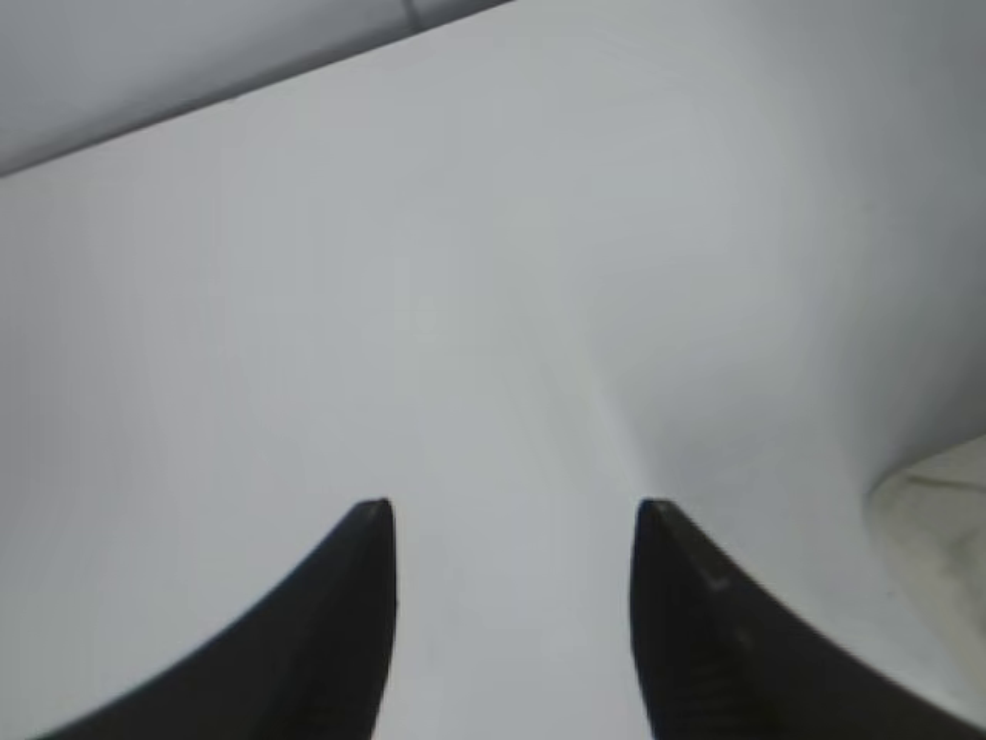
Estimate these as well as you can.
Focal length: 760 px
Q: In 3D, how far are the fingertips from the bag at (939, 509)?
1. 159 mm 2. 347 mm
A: 2.
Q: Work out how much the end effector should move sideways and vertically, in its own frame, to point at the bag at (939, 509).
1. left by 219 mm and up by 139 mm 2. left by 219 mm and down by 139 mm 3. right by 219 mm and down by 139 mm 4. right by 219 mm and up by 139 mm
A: 3.
